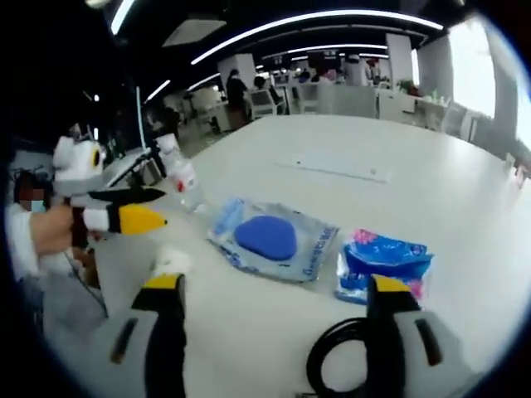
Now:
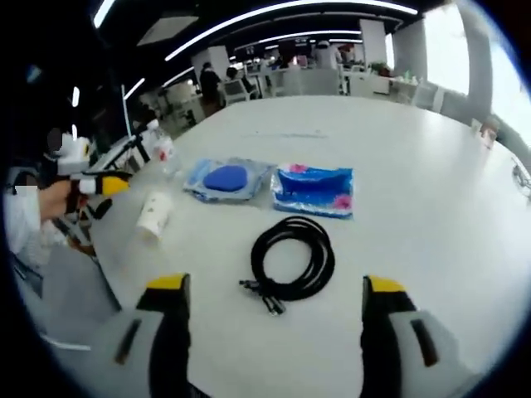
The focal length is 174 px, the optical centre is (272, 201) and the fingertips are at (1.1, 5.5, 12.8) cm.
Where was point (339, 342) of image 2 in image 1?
out of view
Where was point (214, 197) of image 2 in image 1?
[252, 267]
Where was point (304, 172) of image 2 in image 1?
[371, 243]
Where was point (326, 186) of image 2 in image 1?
[400, 270]
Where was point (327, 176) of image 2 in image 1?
[404, 259]
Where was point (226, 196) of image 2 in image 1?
[270, 270]
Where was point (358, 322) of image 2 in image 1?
out of view
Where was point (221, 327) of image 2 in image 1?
out of view
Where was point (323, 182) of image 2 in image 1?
[399, 267]
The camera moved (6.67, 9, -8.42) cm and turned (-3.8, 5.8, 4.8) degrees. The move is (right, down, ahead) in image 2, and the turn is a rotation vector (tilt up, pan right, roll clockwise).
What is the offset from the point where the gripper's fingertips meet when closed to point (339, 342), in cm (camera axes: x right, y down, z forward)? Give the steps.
Same point in image 1: out of view, so can't triangulate
Estimated depth ≈ 12.6 cm
Right of the camera ≈ 6.9 cm
Down from the camera ≈ 14.7 cm
Offset = (right, down, depth) − fingertips = (6.9, 14.7, 12.6) − (1.1, 5.5, 12.8) = (5.8, 9.2, -0.2) cm
Between the fingers? no
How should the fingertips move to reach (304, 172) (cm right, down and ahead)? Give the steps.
Same point in image 1: (371, 243)
Lens distortion: too large to triangulate
Estimated depth ≈ 32.7 cm
Right of the camera ≈ 6.0 cm
Down from the camera ≈ -5.6 cm
Offset = (right, down, depth) − fingertips = (6.0, -5.6, 32.7) − (1.1, 5.5, 12.8) = (4.9, -11.1, 19.9) cm
Between the fingers? no
